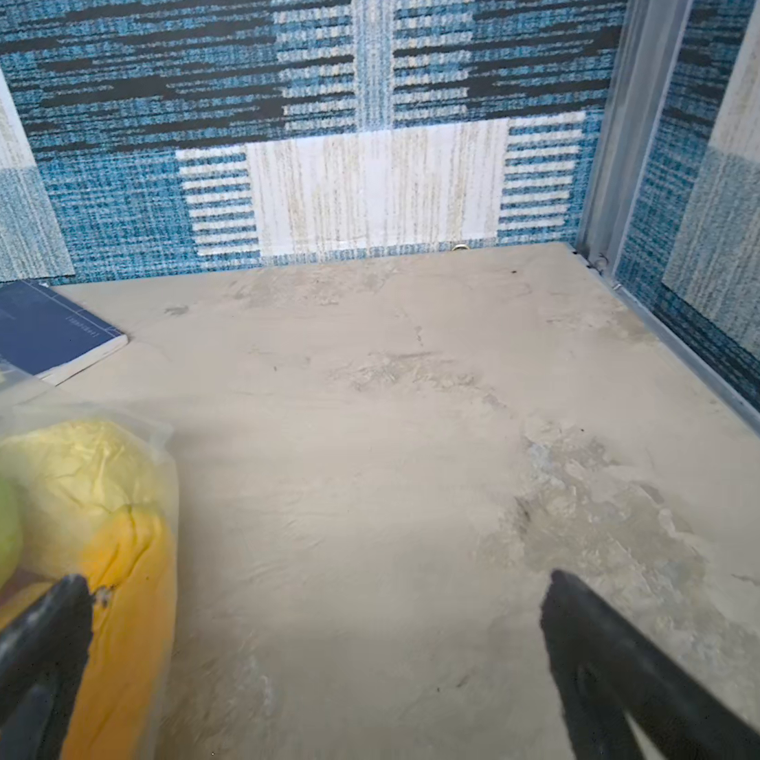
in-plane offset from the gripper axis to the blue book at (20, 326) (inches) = 9.8 left, then 3.1 down
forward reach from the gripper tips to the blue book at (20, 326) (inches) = 11.8
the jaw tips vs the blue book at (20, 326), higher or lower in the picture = lower
